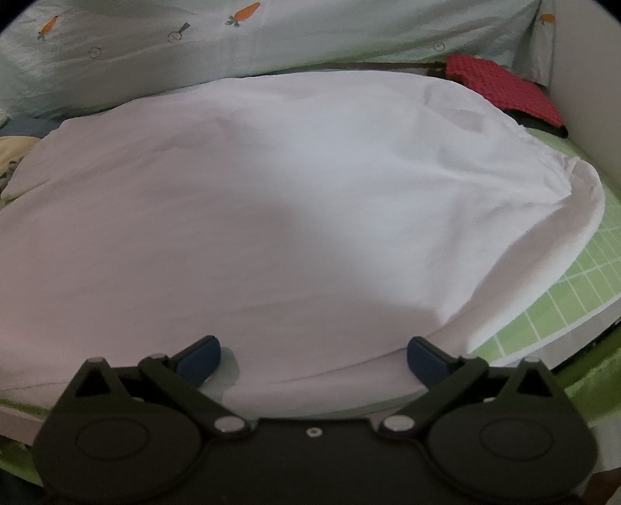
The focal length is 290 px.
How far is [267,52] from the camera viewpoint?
445 mm

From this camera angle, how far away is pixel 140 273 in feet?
0.577

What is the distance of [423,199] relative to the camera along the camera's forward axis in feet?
0.748

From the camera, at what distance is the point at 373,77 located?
427mm

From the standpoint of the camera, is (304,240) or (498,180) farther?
(498,180)

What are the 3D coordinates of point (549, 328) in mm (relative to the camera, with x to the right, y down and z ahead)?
(161, 41, 150)

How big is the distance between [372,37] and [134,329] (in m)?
0.637

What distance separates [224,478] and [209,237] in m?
0.180

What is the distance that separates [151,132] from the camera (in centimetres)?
33.0

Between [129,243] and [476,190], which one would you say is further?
[476,190]

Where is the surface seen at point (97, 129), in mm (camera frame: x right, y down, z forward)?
(-420, -268, 382)

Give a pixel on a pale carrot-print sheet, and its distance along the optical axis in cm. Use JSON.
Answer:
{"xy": [232, 35], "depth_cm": 39.2}

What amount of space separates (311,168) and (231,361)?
0.175 m

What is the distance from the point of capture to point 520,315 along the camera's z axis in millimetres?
158

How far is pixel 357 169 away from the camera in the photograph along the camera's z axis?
244 mm

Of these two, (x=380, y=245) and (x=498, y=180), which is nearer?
(x=380, y=245)

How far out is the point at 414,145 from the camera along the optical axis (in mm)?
255

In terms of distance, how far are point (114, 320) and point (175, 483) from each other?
16.0 centimetres
